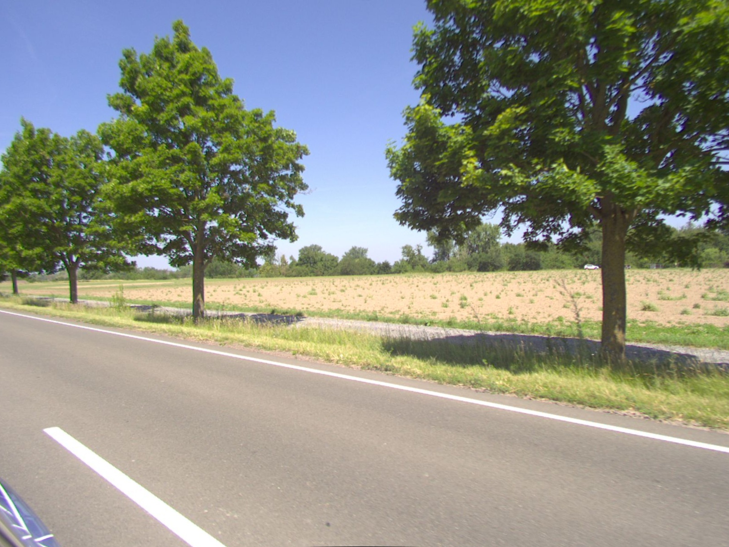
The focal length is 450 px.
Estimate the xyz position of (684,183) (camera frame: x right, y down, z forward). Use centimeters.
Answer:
(371, -101, 524)

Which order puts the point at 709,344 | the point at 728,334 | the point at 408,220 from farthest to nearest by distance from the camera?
the point at 728,334 > the point at 709,344 > the point at 408,220

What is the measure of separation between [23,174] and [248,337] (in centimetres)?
2281

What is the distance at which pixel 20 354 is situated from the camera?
31.1 ft

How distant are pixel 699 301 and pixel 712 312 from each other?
26.9ft

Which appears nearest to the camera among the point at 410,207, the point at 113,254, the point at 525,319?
the point at 410,207

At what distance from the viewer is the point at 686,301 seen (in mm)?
28175

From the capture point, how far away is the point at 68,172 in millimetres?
26250

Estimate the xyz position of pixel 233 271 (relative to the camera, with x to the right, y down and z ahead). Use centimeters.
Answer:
(-534, -8, 1858)

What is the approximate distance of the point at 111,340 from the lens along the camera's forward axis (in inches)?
455

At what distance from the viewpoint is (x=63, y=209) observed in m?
25.7

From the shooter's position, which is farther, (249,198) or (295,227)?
(295,227)

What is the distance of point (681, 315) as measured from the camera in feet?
68.8

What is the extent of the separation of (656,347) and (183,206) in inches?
622

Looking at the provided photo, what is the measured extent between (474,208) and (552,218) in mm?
1966

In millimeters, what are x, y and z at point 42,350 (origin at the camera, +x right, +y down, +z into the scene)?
(-7102, 1650, 10084)

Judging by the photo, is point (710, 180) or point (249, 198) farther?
point (249, 198)

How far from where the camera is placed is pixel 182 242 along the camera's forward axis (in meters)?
18.8

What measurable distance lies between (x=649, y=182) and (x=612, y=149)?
1.94 feet

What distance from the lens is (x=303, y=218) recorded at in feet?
64.6

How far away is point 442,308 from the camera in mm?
27072

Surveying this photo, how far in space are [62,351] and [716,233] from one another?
42.9 feet

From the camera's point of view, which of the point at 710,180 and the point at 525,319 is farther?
the point at 525,319
